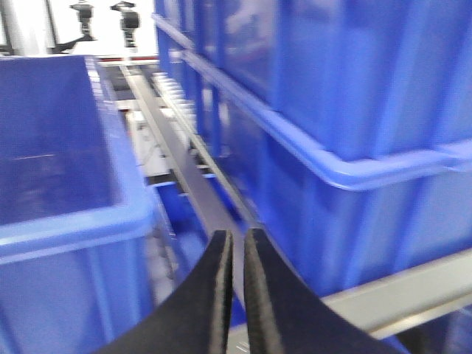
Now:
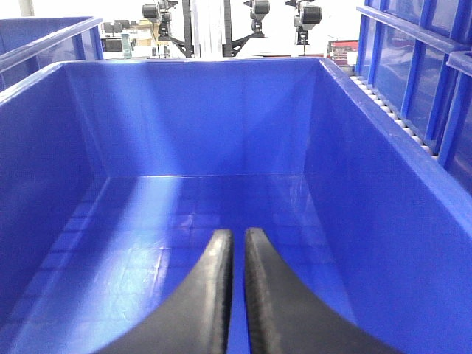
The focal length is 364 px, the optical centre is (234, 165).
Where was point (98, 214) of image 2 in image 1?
out of view
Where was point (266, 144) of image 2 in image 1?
[59, 126]
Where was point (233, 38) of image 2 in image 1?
[61, 41]
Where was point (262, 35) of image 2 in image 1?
[92, 38]
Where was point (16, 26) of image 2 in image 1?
out of view
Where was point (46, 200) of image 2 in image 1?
out of view
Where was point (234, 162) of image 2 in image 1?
[33, 144]
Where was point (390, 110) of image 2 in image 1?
[180, 96]
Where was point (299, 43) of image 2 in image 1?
[127, 45]
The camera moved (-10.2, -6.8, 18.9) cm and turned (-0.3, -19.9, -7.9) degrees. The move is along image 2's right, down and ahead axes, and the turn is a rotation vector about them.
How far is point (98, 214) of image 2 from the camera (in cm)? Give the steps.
In image 1: out of view, so can't triangulate
Depth by eye ≈ 46.0 cm
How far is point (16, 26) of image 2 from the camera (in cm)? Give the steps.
In image 1: out of view, so can't triangulate
Depth by eye ≈ 87.7 cm
